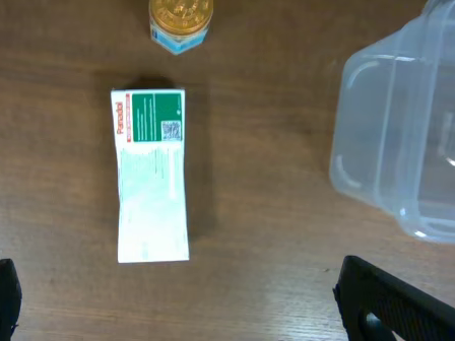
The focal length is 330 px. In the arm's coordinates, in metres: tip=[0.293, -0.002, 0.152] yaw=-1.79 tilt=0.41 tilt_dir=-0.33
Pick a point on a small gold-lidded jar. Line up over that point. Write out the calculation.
Small gold-lidded jar: at (182, 0)
Going straight down, the gripper lands at: (170, 199)
Gap right in the image ≈ 0.006 m
Gap up in the image ≈ 0.125 m
Image right, in the arm's axes = (cos(yaw), sin(yaw)) = (cos(-1.79), sin(-1.79)) = (-0.217, -0.976)
Image up, in the arm's axes = (-sin(yaw), cos(yaw)) = (0.976, -0.217)
Move = gap right × image right + gap up × image up = 0.006 × (-0.217, -0.976) + 0.125 × (0.976, -0.217) = (0.121, -0.033) m
New position = tip + move = (0.293, -0.002) + (0.121, -0.033) = (0.414, -0.035) m
Length of the move = √(0.121² + (-0.033)²) = 0.125 m
Lined up before the move (within 0.02 m)? 0.125 ≥ 0.02, so no
